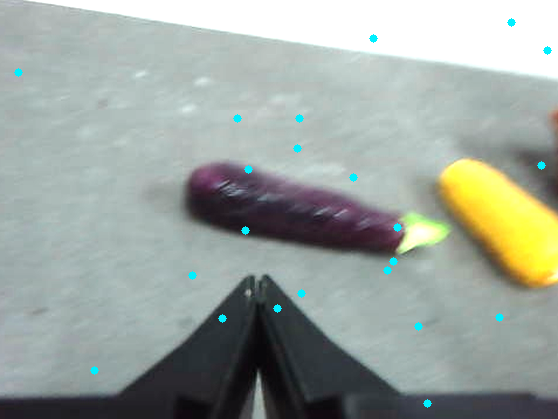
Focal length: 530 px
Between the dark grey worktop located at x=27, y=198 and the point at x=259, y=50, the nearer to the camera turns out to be the dark grey worktop located at x=27, y=198.
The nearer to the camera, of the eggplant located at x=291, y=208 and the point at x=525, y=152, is the eggplant located at x=291, y=208.
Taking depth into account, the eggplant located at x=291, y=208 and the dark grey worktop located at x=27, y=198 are 169 mm apart.
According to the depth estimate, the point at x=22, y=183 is 345 mm from the camera.
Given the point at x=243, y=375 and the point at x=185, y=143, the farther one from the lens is the point at x=185, y=143.
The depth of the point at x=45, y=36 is 559 mm.
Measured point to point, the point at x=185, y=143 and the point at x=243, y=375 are 353 mm apart.
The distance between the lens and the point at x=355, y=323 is 308 mm.
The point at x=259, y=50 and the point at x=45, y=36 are 252 mm apart.
